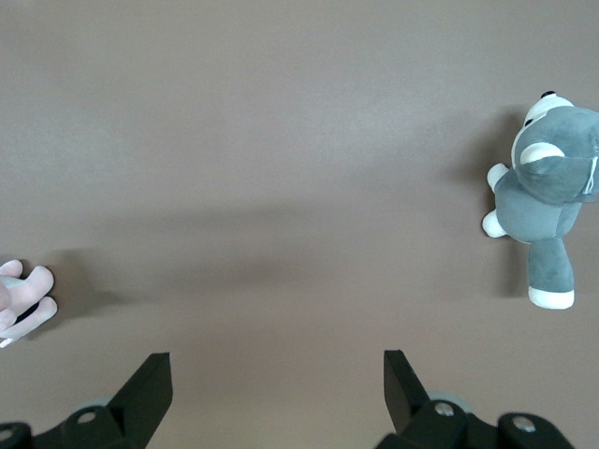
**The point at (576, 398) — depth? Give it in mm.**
Approx. 608 mm

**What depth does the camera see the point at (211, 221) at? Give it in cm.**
Approx. 58.2 cm

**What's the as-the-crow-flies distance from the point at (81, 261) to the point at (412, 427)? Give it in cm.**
Approx. 64.2 cm

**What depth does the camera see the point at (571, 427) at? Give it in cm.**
Approx. 61.7 cm

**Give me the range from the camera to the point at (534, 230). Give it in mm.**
Approx. 479 mm

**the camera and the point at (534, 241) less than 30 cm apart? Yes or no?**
No

